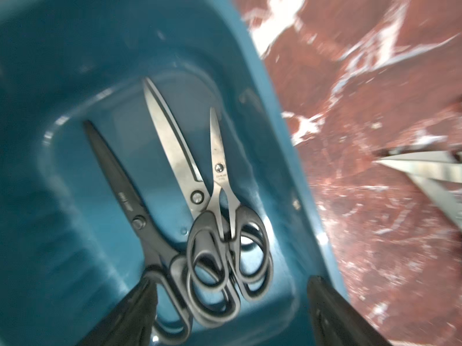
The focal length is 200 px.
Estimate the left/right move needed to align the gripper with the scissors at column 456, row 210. Roughly 7.2 in to the right.
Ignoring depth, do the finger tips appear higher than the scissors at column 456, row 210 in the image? No.
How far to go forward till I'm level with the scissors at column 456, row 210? 2.6 in in the pointing direction.
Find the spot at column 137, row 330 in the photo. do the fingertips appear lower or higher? In the photo, the fingertips appear higher than the spot at column 137, row 330.
